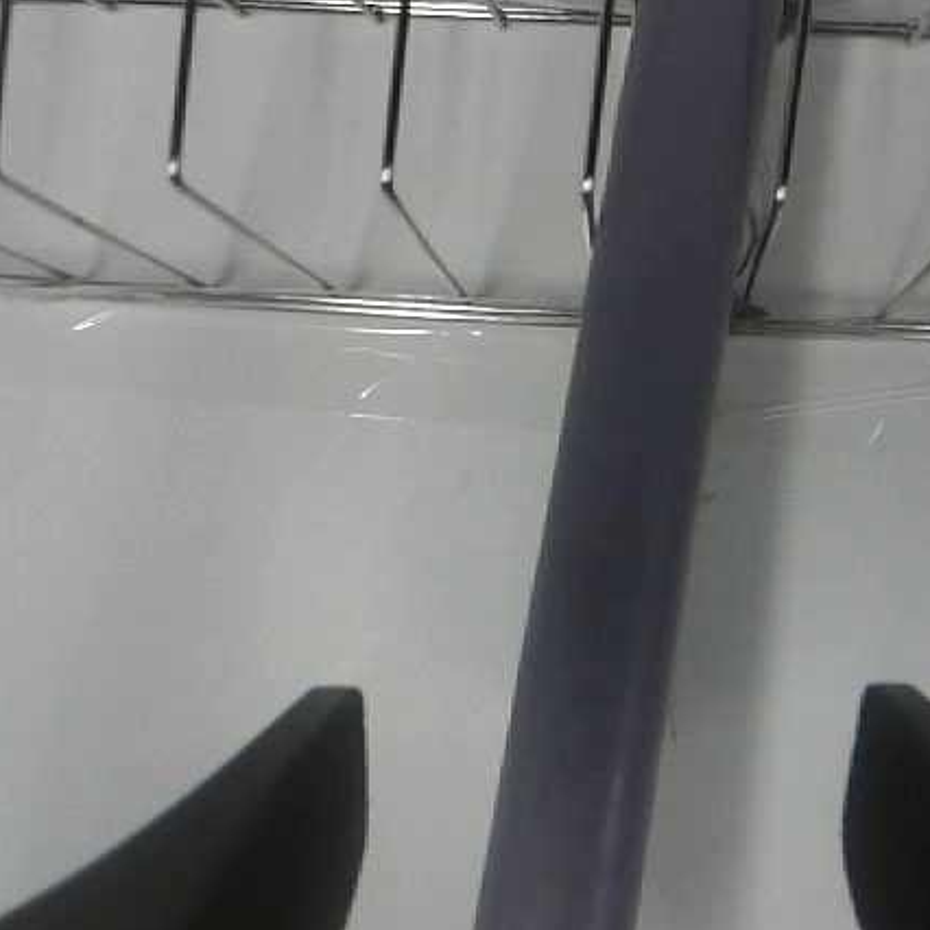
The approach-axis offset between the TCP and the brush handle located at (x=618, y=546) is 3.4 inches.
